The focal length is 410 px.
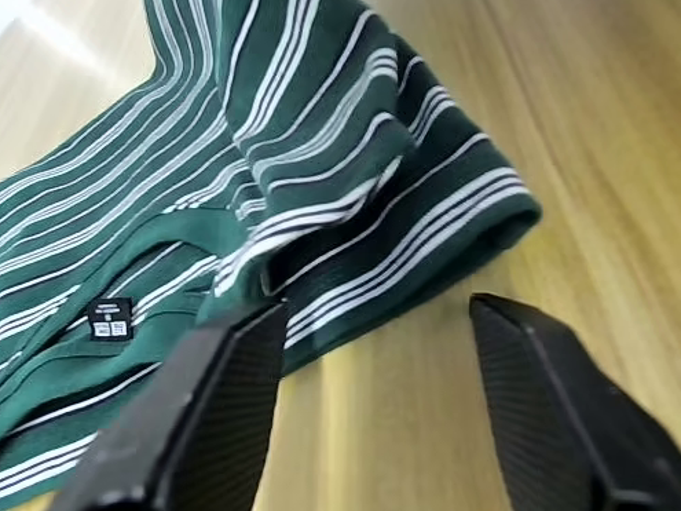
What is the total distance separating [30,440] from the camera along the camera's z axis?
0.583 ft

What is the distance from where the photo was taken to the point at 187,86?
0.239 m

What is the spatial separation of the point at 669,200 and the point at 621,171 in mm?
13

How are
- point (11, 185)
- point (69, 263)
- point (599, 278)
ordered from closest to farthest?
point (599, 278)
point (69, 263)
point (11, 185)

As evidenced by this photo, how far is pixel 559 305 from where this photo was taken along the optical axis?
0.320 feet

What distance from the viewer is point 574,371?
6.2cm

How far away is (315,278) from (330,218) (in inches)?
0.92

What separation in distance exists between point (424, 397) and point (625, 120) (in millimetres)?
90

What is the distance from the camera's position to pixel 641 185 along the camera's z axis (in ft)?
0.322

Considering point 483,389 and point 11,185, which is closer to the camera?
point 483,389

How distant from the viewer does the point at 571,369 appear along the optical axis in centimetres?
6.2

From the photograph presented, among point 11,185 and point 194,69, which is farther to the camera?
point 11,185

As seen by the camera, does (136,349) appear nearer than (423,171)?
No

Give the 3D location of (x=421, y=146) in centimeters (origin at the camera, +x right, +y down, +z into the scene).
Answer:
(2.4, -3.2, 12.2)

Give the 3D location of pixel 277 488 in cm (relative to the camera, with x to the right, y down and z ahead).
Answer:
(-1.8, 6.6, 12.0)

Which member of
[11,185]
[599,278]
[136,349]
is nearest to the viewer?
[599,278]

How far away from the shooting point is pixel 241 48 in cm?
15.3

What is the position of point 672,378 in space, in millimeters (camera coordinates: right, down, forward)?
(69, 26, 82)

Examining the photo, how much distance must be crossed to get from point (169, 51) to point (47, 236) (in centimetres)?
12.6

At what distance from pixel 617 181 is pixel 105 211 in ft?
0.780

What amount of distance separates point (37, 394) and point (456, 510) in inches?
6.83

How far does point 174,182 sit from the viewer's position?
0.207 meters

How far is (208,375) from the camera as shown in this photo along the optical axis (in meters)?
0.065
